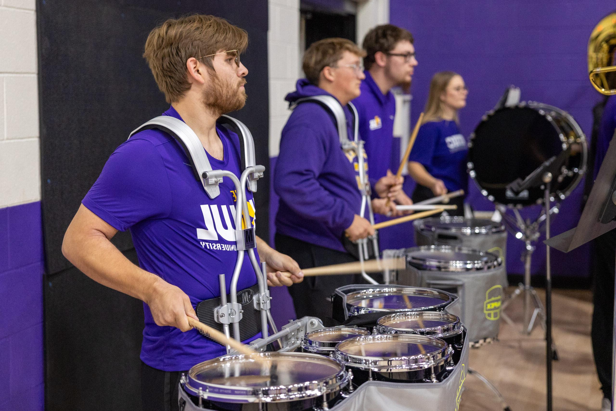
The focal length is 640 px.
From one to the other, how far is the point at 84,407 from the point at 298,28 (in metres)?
2.46

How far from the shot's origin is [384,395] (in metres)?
1.22

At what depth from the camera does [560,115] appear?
13.7ft

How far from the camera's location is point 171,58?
1520 mm

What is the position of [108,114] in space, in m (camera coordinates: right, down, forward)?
(-0.70, -0.32, 2.23)

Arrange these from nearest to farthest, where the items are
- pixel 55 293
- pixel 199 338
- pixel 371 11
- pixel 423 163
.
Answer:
pixel 199 338, pixel 55 293, pixel 423 163, pixel 371 11

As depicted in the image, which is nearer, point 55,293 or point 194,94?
point 194,94

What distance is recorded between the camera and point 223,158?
5.19ft

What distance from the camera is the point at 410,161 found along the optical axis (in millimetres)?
4168

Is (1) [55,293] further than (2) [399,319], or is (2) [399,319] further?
(1) [55,293]

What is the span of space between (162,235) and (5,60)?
2.71 feet

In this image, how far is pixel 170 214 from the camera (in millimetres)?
1427

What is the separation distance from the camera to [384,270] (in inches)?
100

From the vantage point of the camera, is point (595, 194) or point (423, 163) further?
point (423, 163)

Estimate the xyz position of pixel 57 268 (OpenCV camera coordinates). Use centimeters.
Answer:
(-80, 20, 203)

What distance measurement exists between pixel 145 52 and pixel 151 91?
902 millimetres

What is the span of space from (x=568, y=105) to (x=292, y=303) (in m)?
2.97

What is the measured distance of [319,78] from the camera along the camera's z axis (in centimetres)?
265

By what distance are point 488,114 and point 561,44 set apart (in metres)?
1.41

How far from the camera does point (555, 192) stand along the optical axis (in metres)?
4.21

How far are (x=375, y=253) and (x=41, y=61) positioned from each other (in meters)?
1.43

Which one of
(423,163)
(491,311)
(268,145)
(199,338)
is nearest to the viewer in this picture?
(199,338)

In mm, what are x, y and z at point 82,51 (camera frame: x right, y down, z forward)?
(-738, -502, 2076)
